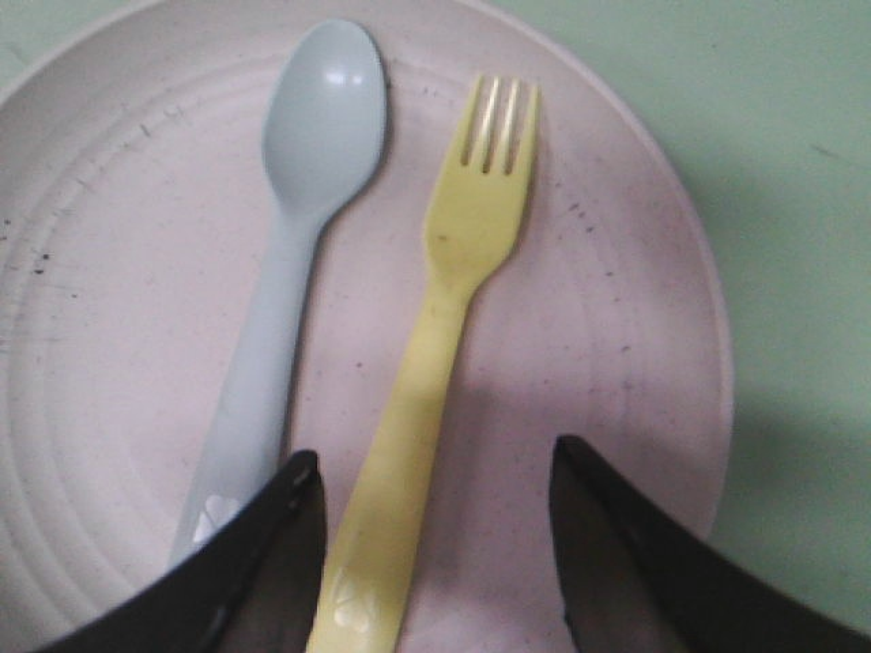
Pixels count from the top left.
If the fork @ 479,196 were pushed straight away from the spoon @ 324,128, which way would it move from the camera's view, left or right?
Right
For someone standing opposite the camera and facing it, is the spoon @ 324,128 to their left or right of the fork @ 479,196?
Right
